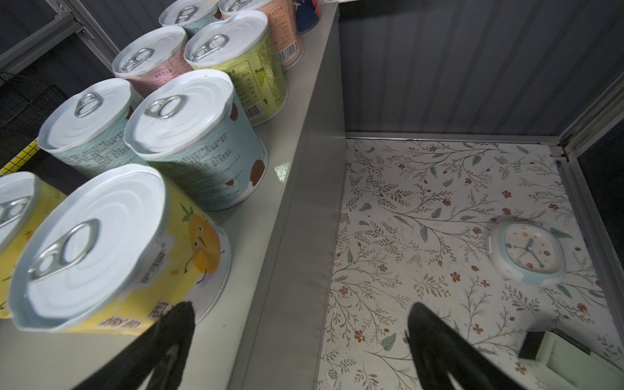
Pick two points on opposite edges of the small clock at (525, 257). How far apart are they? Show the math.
Real size ~ 10.2 cm
Edges: (519, 280), (534, 225)
Size in pixels = sqrt((534 - 519)**2 + (280 - 225)**2) = 57 px
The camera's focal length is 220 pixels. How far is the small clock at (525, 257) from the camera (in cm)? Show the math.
Distance = focal length * real size / size in pixels = 220 * 10.2 / 57 = 39.4 cm
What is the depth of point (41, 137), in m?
0.16
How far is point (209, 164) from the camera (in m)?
0.14
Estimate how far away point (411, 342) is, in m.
0.09
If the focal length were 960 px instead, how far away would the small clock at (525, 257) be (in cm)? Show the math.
Distance = focal length * real size / size in pixels = 960 * 10.2 / 57 = 171.8 cm
